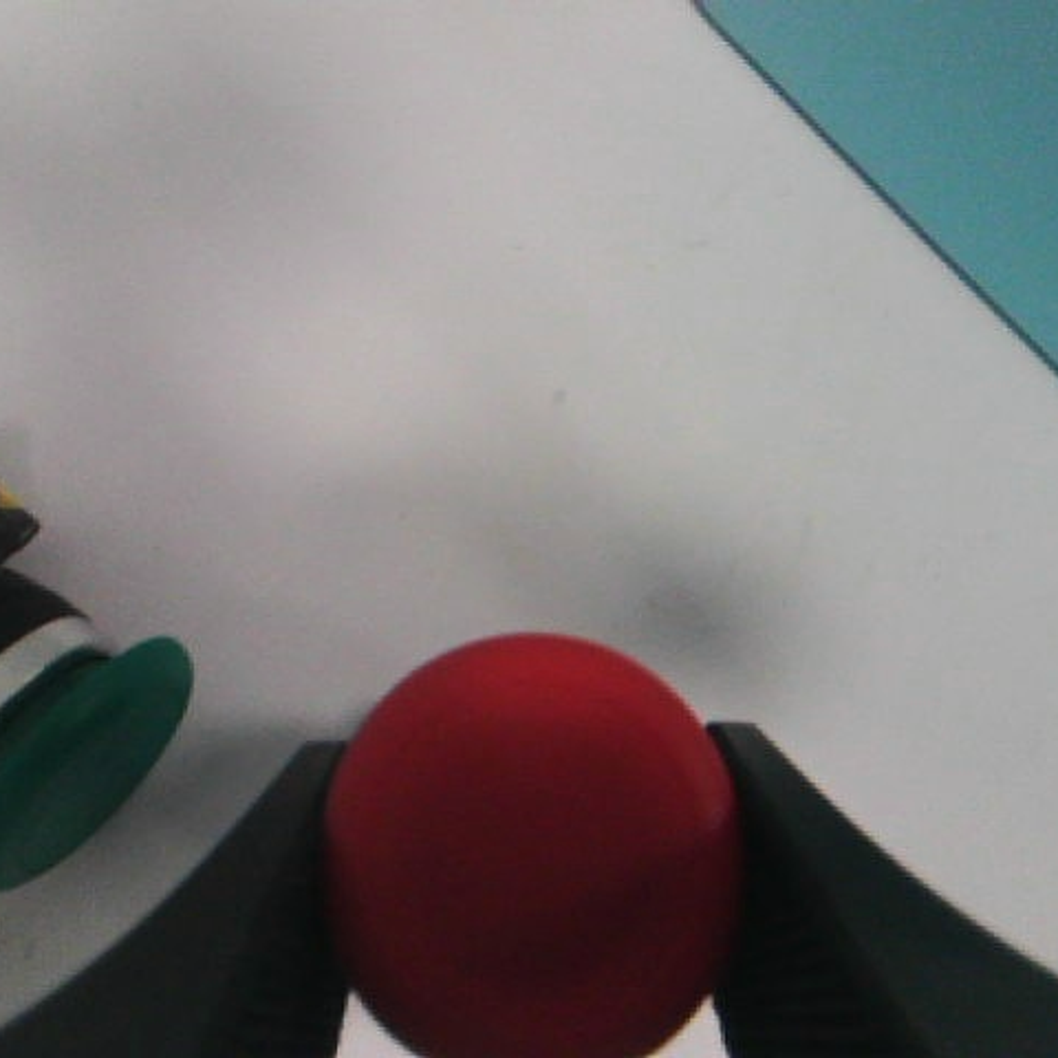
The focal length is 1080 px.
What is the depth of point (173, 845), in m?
0.164
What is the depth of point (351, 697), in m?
0.174
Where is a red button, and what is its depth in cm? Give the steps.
Position in the image: (536, 836)
Edge pixels: (329, 846), (737, 846)
Size in pixels = 737 − 329 = 408 px
Actual size ≈ 3.3 cm
Distance = focal length × actual size ÷ size in pixels = 1080 × 3.3 ÷ 408 = 8.7 cm
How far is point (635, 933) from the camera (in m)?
0.083
